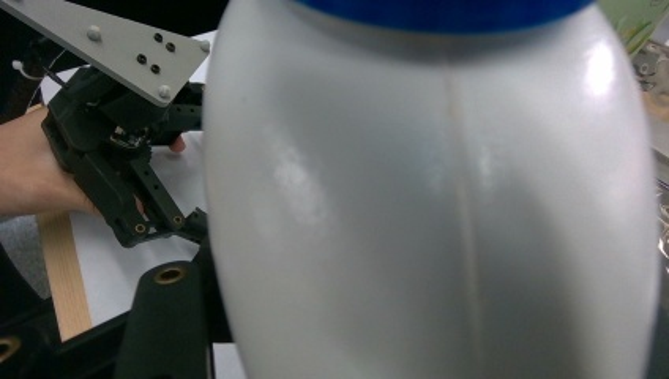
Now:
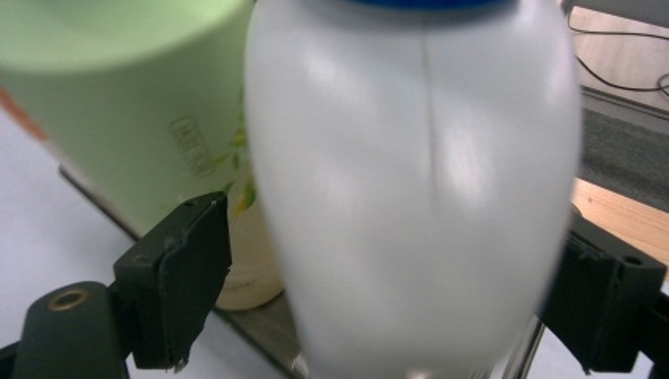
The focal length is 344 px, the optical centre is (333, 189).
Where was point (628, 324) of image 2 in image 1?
out of view
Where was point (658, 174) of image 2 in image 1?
out of view
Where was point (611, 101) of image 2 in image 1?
out of view
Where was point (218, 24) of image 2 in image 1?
out of view
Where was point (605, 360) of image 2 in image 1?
out of view
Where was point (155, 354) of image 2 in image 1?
on the gripper
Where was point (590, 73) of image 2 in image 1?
out of view
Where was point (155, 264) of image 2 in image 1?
on the gripper
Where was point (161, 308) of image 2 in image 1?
on the gripper
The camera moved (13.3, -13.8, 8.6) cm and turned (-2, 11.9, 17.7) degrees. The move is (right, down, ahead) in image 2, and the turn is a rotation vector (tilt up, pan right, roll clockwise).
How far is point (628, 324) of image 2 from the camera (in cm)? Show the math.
Same point in image 1: out of view, so can't triangulate
Depth ≈ 6.7 cm
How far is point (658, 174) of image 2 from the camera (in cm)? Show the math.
Same point in image 1: out of view, so can't triangulate
Depth ≈ 110.2 cm
